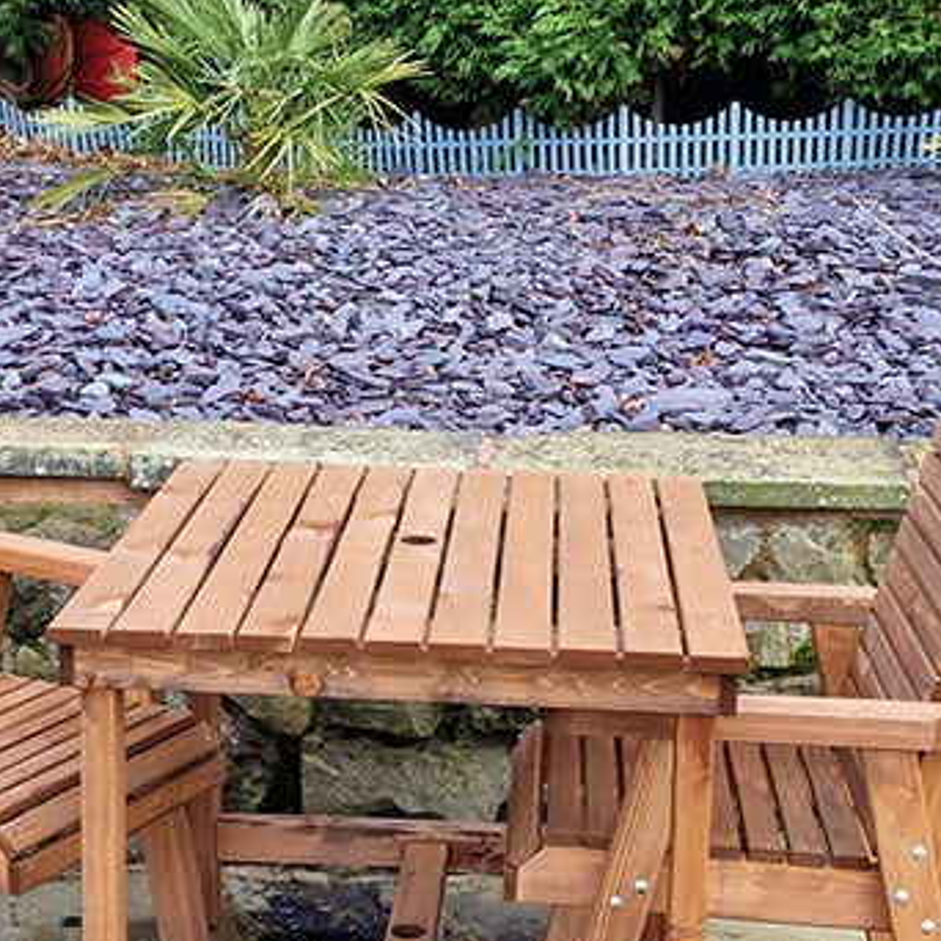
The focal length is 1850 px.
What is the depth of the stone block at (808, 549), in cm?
312.1
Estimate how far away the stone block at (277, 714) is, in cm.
326.6
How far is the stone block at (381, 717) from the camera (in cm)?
322.7
